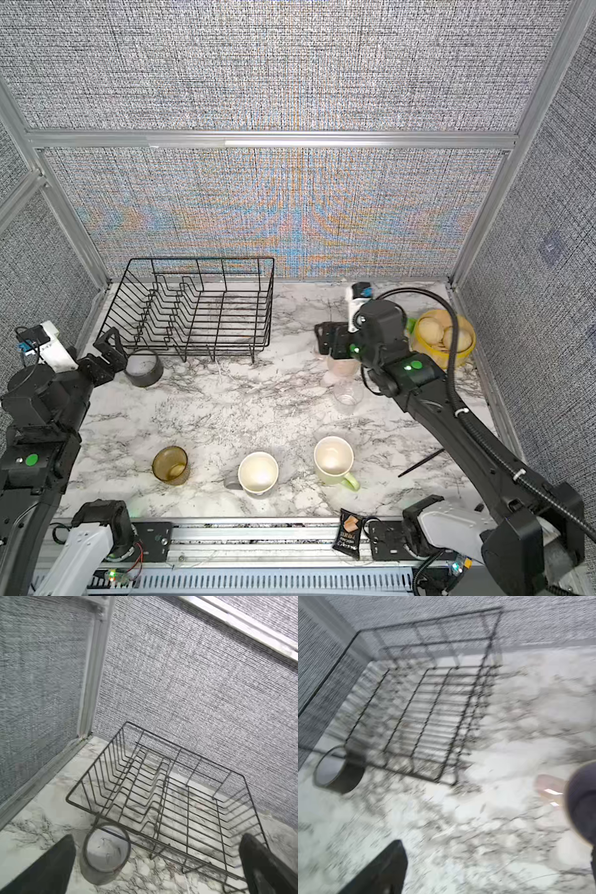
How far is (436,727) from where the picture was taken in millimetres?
525

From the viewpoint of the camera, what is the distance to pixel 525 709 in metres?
0.41

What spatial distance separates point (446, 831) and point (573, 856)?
0.21 m

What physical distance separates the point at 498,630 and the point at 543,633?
4.16 inches

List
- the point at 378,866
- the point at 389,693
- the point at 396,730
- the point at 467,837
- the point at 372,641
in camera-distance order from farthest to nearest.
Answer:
the point at 372,641 → the point at 389,693 → the point at 396,730 → the point at 467,837 → the point at 378,866

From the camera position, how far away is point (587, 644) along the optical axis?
39.7 centimetres

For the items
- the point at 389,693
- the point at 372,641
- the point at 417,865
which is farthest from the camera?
the point at 372,641

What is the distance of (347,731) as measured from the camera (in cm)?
69.9

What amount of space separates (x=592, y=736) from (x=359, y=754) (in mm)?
541

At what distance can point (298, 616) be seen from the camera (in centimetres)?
72.6

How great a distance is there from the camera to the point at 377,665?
80.7 centimetres

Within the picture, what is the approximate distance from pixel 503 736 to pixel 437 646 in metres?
0.35

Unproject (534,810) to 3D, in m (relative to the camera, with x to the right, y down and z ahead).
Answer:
(0.138, 0.096, 0.326)

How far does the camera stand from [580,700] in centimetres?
35.7

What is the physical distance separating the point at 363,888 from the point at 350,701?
0.76m

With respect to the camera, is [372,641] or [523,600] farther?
[372,641]

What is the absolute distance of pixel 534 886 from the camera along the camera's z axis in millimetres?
287

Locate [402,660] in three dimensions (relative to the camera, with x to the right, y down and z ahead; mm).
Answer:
(-132, -257, 744)

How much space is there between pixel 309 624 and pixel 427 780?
610mm

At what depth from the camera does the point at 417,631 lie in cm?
62.8

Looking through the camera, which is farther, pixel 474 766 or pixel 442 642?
pixel 442 642

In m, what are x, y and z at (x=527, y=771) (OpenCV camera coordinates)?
(0.139, 0.043, 0.358)

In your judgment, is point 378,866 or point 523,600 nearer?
point 378,866
